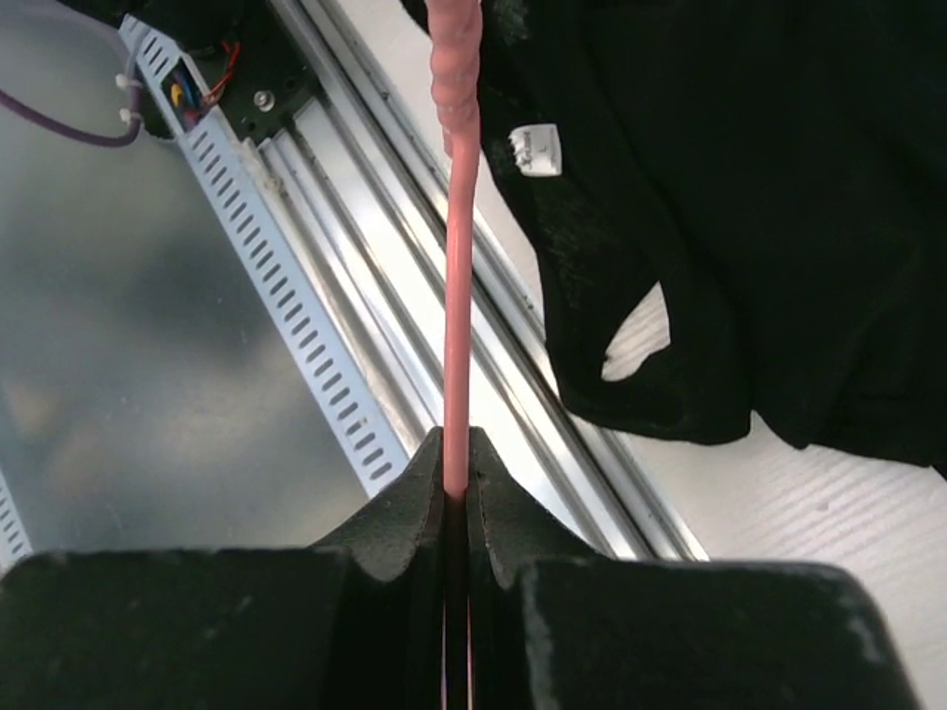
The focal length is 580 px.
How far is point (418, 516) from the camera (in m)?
0.09
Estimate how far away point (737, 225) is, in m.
0.23
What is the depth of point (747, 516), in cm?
27.9
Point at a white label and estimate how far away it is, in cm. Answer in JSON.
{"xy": [536, 147], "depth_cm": 25.9}
